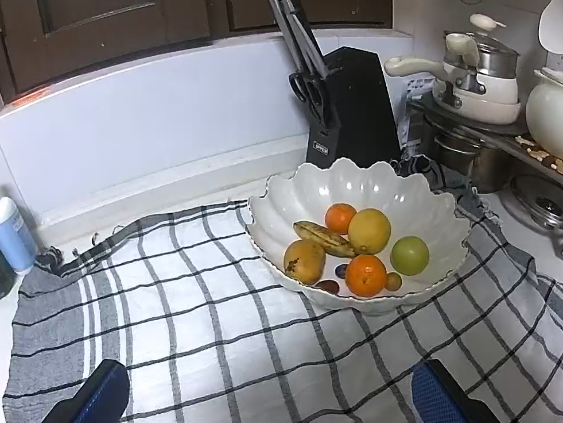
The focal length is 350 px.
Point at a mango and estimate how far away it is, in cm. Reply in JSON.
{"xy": [303, 261], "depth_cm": 39.8}
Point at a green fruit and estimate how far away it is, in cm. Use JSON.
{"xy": [410, 255], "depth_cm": 40.3}
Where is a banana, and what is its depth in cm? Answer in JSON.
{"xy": [323, 238], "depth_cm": 45.0}
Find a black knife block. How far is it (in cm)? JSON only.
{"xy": [352, 108], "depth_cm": 49.7}
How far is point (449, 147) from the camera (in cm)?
54.1
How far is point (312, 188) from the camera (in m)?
0.521
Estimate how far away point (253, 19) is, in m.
0.518
